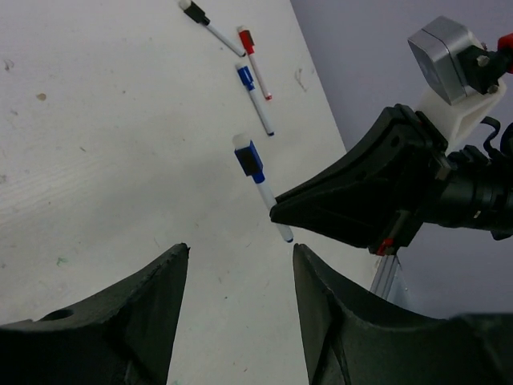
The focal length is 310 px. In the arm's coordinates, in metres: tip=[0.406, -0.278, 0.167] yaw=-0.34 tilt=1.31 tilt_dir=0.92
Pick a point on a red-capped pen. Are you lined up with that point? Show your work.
Red-capped pen: at (244, 34)
Where the gripper would land, going straight down: (102, 268)
Error right in the picture: about 0.144 m
Error up in the picture: about 0.343 m
Picture right, in the arm's axes = (cos(yaw), sin(yaw)) = (cos(-0.34), sin(-0.34)) = (0.943, -0.333)
Picture up, in the arm's axes = (-sin(yaw), cos(yaw)) = (0.333, 0.943)
Move = error right * picture right + error up * picture up = 0.144 * (0.943, -0.333) + 0.343 * (0.333, 0.943) = (0.250, 0.275) m
New position = tip + move = (0.406, -0.278) + (0.250, 0.275) = (0.656, -0.003) m
Length of the move = sqrt(0.250^2 + 0.275^2) = 0.372 m
Lined up (within 0.02 m)? 0.372 >= 0.02, so no
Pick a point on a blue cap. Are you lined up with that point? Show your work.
Blue cap: at (244, 74)
Where the gripper would land, going straight down: (102, 268)
Error right in the picture: about 0.147 m
Error up in the picture: about 0.274 m
Picture right, in the arm's axes = (cos(yaw), sin(yaw)) = (cos(-0.34), sin(-0.34)) = (0.943, -0.333)
Picture up, in the arm's axes = (-sin(yaw), cos(yaw)) = (0.333, 0.943)
Move = error right * picture right + error up * picture up = 0.147 * (0.943, -0.333) + 0.274 * (0.333, 0.943) = (0.230, 0.209) m
New position = tip + move = (0.406, -0.278) + (0.230, 0.209) = (0.636, -0.069) m
Length of the move = sqrt(0.230^2 + 0.209^2) = 0.311 m
Lined up (within 0.02 m)? 0.311 >= 0.02, so no
